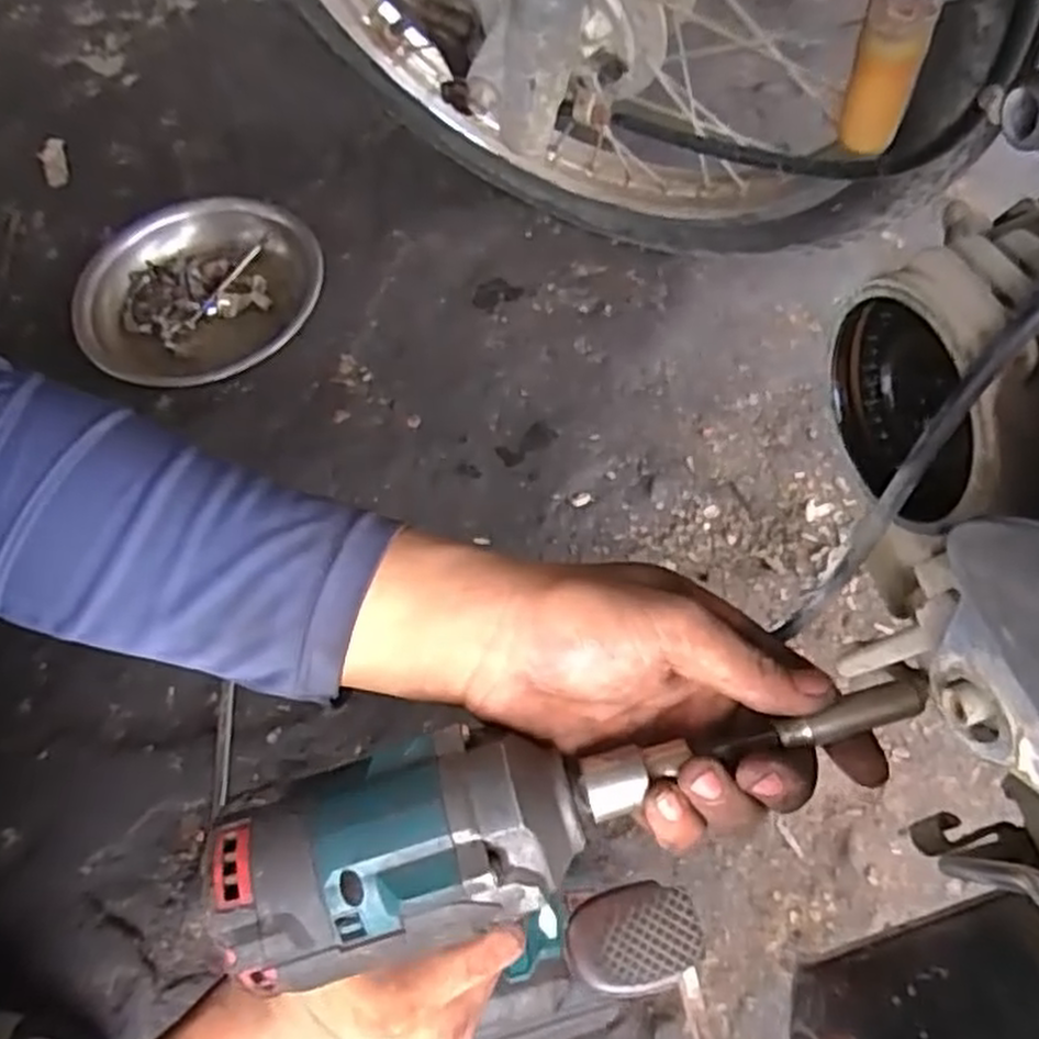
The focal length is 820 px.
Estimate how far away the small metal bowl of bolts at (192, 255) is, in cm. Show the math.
Endpoints: (72, 293), (320, 293)
Real span ~ 21.6 cm
Span in pixels = 320 - 72 = 248 px
Depth = focal length * real span / span in pixels = 820 * 21.6 / 248 = 71.4 cm
